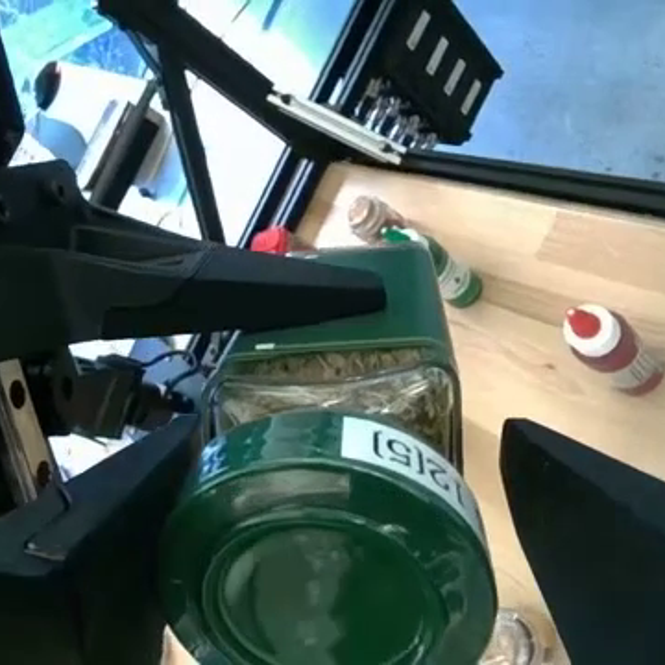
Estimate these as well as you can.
Prompt: Hey, if someone wanted to slide the green bottle so it lines up with the gripper, would they push it right or left in the photo?
A) left
B) right
Response: A)

Prompt: Someone wants to drag the green bottle to the green-capped spice jar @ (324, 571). Do they drag it right or left in the picture?
A) left
B) right
Response: A)

Prompt: Relative to the photo, should the green-capped spice jar be pushed down or up so it arrives at the green bottle?
A) down
B) up
Response: B)

Prompt: Using the green bottle as the baseline, is the green-capped spice jar farther from the camera or closer to it?
A) closer
B) farther
Response: A)

